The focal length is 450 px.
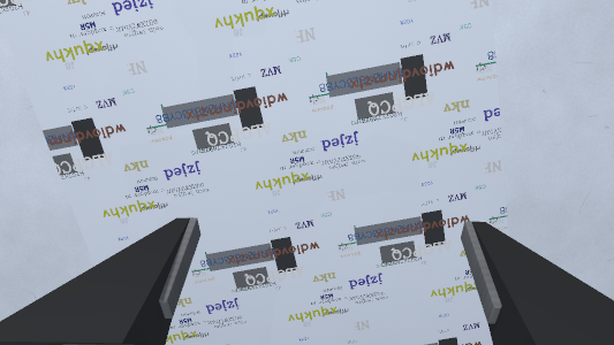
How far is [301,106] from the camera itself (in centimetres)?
20.8

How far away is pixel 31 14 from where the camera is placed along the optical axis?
19.8 cm

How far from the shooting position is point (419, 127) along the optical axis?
0.687ft

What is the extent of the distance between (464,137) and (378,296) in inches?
3.70

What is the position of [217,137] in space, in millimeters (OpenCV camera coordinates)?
(-42, -16, 213)

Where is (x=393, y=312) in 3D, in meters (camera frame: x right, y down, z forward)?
(0.046, 0.075, 0.242)

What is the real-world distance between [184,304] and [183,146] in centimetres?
8.6

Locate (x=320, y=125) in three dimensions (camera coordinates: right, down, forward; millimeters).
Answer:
(7, -22, 210)

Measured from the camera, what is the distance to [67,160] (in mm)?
218

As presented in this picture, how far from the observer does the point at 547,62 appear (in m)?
0.20

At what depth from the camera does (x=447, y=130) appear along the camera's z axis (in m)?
0.21

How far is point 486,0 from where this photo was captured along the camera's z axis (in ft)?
0.63

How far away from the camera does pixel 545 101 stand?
205 mm

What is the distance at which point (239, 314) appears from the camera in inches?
9.60
